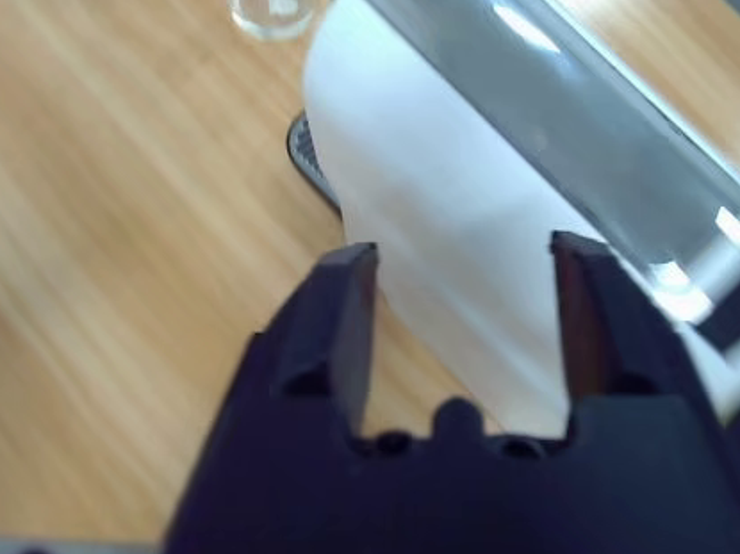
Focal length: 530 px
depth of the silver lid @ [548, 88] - 0.165 metres
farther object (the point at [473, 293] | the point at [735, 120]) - the point at [735, 120]
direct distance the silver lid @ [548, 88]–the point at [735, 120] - 0.364 metres
